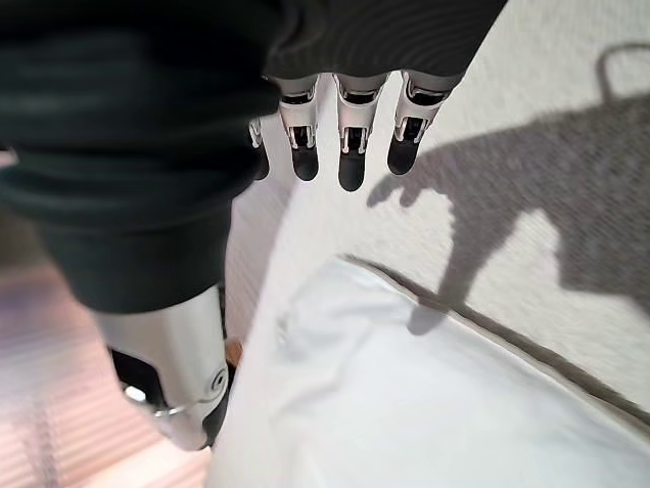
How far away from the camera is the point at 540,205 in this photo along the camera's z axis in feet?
0.59

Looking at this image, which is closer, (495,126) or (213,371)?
(213,371)

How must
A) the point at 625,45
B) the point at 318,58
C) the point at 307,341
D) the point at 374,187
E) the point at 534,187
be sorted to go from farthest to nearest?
the point at 307,341 > the point at 374,187 > the point at 534,187 > the point at 625,45 > the point at 318,58

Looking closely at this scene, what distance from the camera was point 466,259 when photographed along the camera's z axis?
210mm

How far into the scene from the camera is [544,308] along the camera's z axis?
18.3 cm

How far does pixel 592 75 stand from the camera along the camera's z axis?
0.16 meters

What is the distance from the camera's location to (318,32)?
6.5 centimetres

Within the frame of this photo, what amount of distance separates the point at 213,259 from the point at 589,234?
0.18 m

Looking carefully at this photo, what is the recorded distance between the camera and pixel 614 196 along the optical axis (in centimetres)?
15.8

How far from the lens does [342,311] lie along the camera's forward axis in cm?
28.0

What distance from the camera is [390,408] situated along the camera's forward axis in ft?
0.78

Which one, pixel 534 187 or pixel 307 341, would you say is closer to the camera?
pixel 534 187

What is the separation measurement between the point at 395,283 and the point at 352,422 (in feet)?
0.40

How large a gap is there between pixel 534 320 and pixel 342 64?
0.587 ft

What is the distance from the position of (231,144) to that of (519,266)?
18.7cm

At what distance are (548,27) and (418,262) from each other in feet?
0.46

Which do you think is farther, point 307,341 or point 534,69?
point 307,341

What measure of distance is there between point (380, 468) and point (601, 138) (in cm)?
24.7

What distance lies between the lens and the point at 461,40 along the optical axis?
0.08m

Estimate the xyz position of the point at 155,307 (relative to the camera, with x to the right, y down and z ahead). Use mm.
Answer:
(-32, 12, 59)

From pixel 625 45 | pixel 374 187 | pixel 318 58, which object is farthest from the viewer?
pixel 374 187

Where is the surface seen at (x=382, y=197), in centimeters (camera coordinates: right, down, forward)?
(4.3, -3.4, 24.6)

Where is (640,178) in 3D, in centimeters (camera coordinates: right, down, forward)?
(14.0, -2.9, 15.1)
